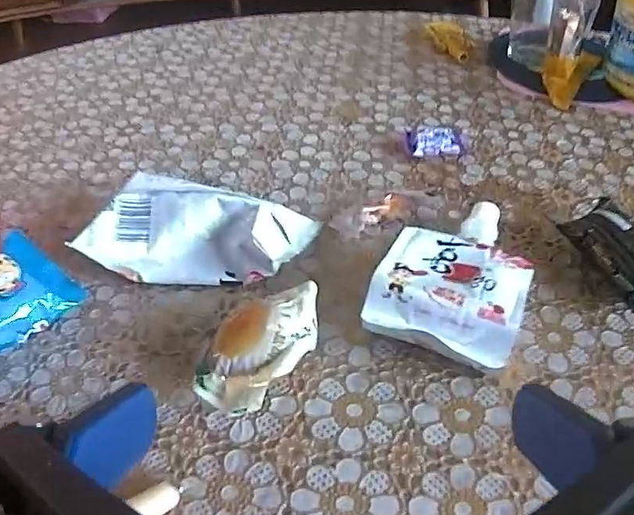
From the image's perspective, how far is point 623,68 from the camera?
0.41 metres

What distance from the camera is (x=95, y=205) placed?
0.38 meters

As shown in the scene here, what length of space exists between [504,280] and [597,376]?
6.7 centimetres

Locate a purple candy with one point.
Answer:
(435, 142)

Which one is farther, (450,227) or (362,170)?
(362,170)

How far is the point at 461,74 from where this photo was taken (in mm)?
470

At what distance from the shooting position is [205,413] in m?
0.26

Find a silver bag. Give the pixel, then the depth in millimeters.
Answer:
(194,232), 308 millimeters

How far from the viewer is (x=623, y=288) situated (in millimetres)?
278

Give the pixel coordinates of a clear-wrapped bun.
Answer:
(257,346)

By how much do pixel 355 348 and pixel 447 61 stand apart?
315 mm

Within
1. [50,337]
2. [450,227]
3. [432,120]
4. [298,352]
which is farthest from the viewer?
[432,120]

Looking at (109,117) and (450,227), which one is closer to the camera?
(450,227)

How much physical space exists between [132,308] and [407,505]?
0.18m

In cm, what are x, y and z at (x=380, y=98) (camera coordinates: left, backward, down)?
(-4.9, -44.6, -12.4)

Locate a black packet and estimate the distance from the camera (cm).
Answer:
[619, 256], 28.1 cm

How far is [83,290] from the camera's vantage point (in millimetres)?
311

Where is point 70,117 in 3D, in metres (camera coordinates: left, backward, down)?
(0.214, -0.467, -0.120)

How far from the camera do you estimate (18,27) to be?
5.806 feet

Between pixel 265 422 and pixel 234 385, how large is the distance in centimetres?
2.5

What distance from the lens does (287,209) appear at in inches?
12.99

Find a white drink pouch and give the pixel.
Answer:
(450, 299)
